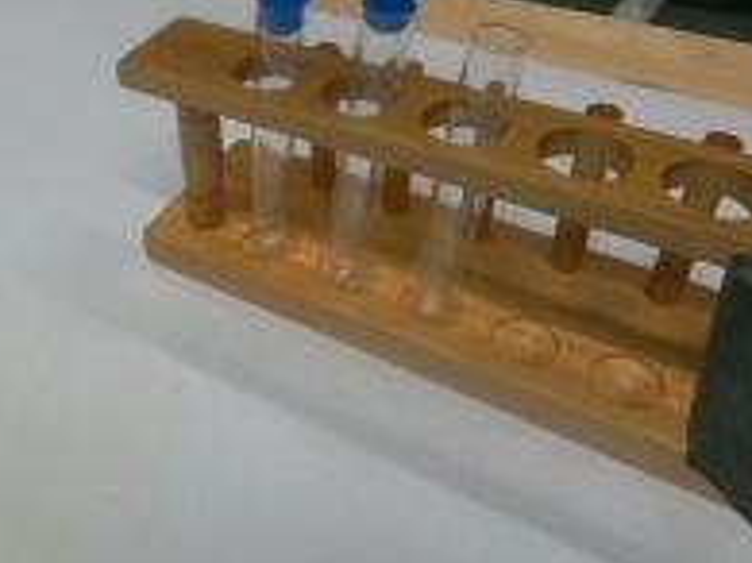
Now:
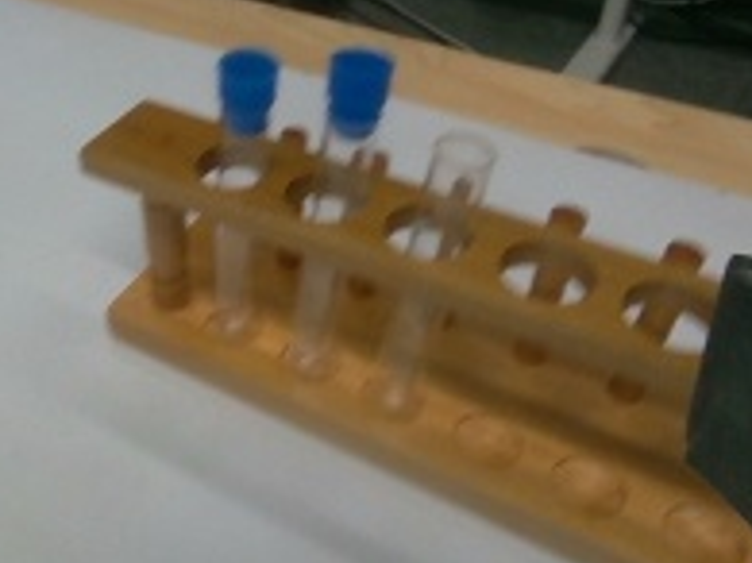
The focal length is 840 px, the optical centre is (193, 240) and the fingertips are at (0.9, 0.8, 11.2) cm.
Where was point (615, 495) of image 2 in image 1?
[654, 388]
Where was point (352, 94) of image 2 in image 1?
out of view
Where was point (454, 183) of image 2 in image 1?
[488, 83]
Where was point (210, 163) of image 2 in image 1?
[246, 71]
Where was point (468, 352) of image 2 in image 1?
[503, 261]
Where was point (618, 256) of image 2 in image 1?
[657, 138]
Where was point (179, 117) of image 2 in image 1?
[214, 29]
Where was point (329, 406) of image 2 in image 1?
[366, 313]
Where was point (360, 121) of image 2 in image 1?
[395, 11]
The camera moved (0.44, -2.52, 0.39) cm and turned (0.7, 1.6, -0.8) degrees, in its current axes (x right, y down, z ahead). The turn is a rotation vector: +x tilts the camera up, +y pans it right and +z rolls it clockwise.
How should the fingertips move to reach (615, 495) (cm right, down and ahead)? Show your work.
Match in image 1: (654, 388)
Lens distortion: small
With the camera's turn undone = (654, 388) rotated by (-0.7, -1.6, 0.8) degrees = (623, 403)
Disparity in y = 403 - 495 = -92 px
Pixels from centre = 403 - 240 = 163 px
Depth = (focal length · move down - pixels from centre · move ahead) / disparity = (840 · (-2.52) - 163 · 0.39) / (-92) = (-2116.8 - 63.57) / (-92) = -2180.37 / (-92) = 23.7 cm
Right of the camera = (x - centre x) · depth / focal length = (615 - 193) · 23.7 / 840 = 11.9 cm
Down from the camera = (y - centre y) · depth / focal length = (495 - 240) · 23.7 / 840 = 7.2 cm
From the fingertips = (right, down, depth) - fingertips = (11.9, 7.2, 23.7) - (0.9, 0.8, 11.2) = (11.0, 6.4, 12.5) cm
Between the fingers? no
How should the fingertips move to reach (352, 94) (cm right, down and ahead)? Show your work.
Match in image 1: out of view, so can't triangulate
Depth by eye ≈ 20.8 cm
Right of the camera = (x - centre x) · depth / focal length = (352 - 193) · 20.8 / 840 = 3.9 cm
Down from the camera = (y - centre y) · depth / focal length = (94 - 240) · 20.8 / 840 = -3.6 cm
From the fingertips = (right, down, depth) - fingertips = (3.9, -3.6, 20.8) - (0.9, 0.8, 11.2) = (3.0, -4.4, 9.6) cm
Between the fingers? no
